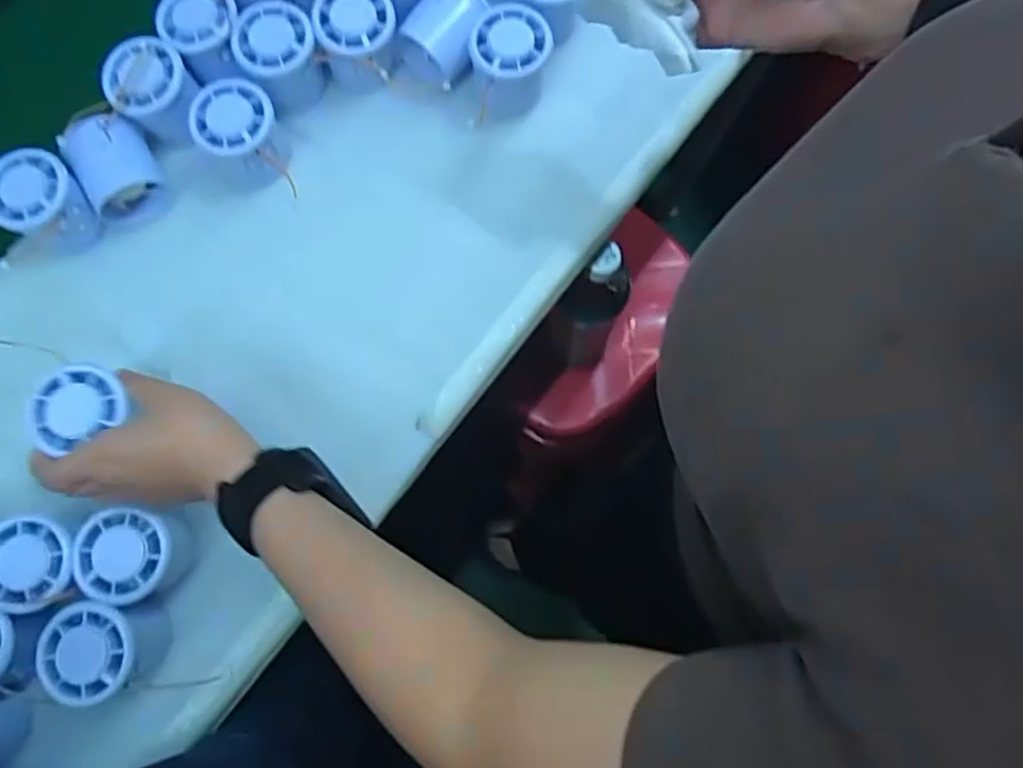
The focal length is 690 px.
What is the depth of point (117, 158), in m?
0.465
